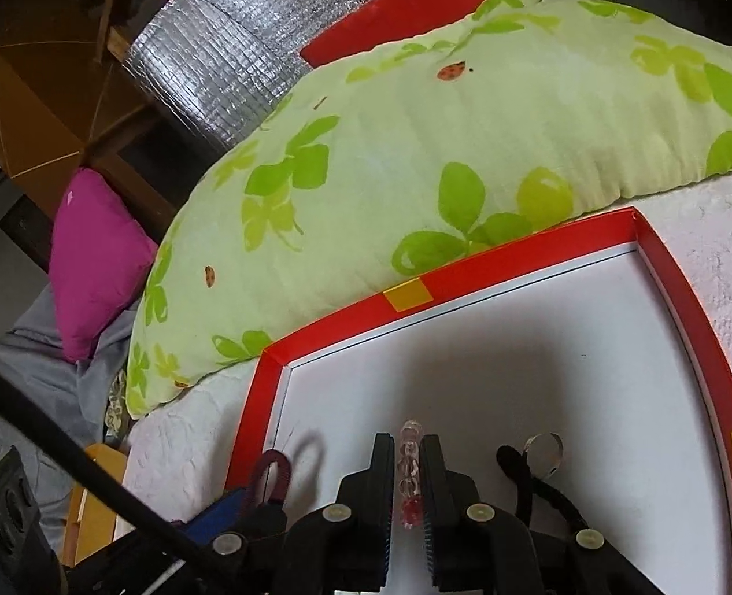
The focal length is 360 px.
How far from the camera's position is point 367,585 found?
6.1 cm

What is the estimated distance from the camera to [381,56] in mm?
375

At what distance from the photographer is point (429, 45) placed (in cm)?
35.6

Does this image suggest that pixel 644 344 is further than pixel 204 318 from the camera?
No

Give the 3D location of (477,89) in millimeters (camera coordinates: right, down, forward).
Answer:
(60, -124, 175)

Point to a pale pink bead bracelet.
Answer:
(410, 464)

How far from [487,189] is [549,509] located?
16.7cm

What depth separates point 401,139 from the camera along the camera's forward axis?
0.206 m

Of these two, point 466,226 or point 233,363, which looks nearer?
point 466,226

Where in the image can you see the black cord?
(516, 470)

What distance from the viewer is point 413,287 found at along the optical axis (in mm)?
203

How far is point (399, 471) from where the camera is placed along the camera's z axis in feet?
0.372

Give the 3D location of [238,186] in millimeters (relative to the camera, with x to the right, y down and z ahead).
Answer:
(-119, -106, 307)

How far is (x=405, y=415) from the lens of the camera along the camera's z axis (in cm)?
17.6

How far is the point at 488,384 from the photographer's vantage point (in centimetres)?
15.9

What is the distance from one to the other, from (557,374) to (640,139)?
5.78 inches

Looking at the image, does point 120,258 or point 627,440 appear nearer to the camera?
point 627,440

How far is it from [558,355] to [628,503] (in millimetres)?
75

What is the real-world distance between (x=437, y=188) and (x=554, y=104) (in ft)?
0.285
